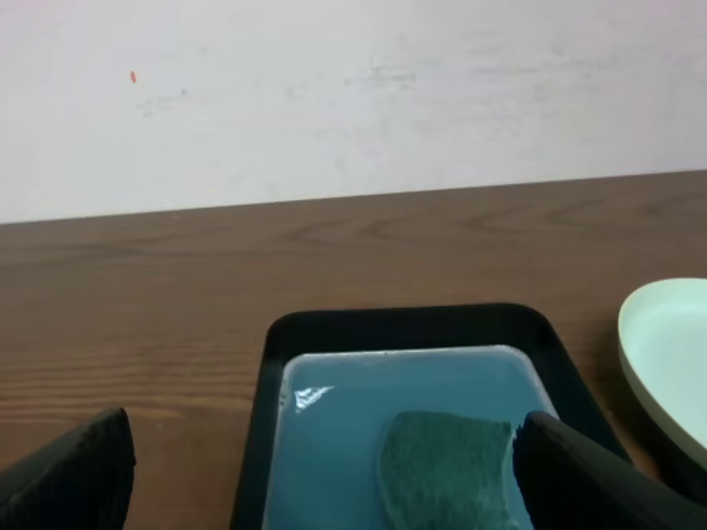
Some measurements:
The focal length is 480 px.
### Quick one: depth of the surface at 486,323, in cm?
In camera coordinates, the surface at 486,323 has a depth of 34.3 cm.

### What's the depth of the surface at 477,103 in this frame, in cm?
Judging by eye, the surface at 477,103 is 56.7 cm from the camera.

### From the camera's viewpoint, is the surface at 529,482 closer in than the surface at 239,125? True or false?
true

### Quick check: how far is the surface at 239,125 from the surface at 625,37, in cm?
Measured point to point, the surface at 239,125 and the surface at 625,37 are 44.5 cm apart.

